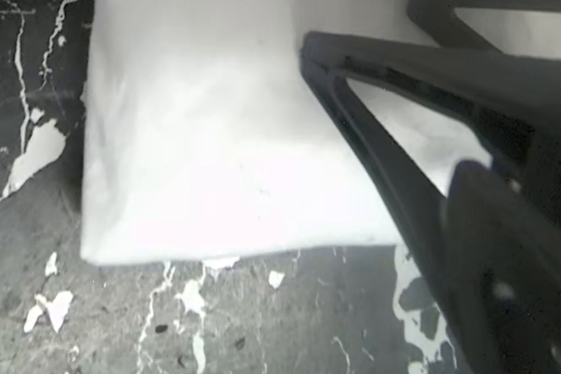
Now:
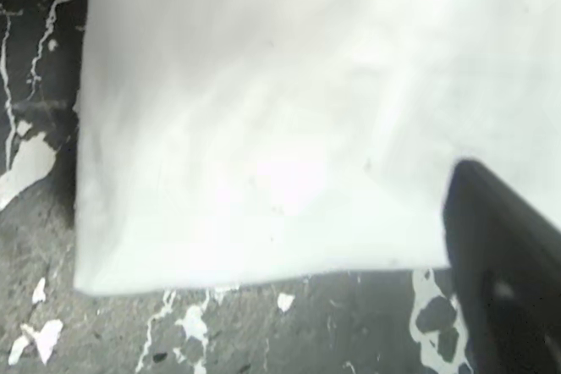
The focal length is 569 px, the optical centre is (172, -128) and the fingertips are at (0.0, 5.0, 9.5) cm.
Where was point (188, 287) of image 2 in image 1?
[186, 259]
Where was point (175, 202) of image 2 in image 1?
[173, 182]
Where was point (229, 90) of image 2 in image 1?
[222, 83]
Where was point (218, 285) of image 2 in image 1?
[214, 259]
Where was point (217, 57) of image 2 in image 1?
[210, 53]
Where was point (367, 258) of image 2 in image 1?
[349, 234]
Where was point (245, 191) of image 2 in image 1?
[236, 174]
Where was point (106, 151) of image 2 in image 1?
[109, 135]
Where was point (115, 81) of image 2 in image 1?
[118, 73]
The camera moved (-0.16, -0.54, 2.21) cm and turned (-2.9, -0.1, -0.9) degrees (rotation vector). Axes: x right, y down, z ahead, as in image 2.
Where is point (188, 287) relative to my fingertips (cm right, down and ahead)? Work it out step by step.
Match in image 1: (186, 259)
Lens distortion: small
With the camera's turn undone = (186, 259) rotated by (2.9, 0.1, 0.9) degrees = (181, 218)
Disparity in y = 218 - 287 = -69 px
Pixels from centre = 218 - (-128) = 346 px
Depth = (focal length * move down - pixels from centre * move ahead) / disparity = (569 * (-0.54) - 346 * 2.21) / (-69) = (-307.26 - 764.66) / (-69) = -1071.92 / (-69) = 15.5 cm
Right of the camera: about 0.4 cm
Down from the camera: about 10.6 cm
From the fingertips = (right, down, depth) - fingertips = (0.4, 10.6, 15.5) - (0.0, 5.0, 9.5) = (0.4, 5.6, 6.0) cm
Between the fingers? no
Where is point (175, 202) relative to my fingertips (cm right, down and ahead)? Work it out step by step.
Match in image 1: (173, 182)
Lens distortion: small
With the camera's turn undone = (173, 182) rotated by (2.9, 0.1, 0.9) degrees = (169, 146)
Disparity in y = 146 - 202 = -56 px
Pixels from centre = 146 - (-128) = 274 px
Depth = (focal length * move down - pixels from centre * move ahead) / disparity = (569 * (-0.54) - 274 * 2.21) / (-56) = (-307.26 - 605.54) / (-56) = -912.8 / (-56) = 16.3 cm
Right of the camera: about 0.1 cm
Down from the camera: about 8.9 cm
From the fingertips = (right, down, depth) - fingertips = (0.1, 8.9, 16.3) - (0.0, 5.0, 9.5) = (0.1, 3.9, 6.8) cm
Between the fingers? no
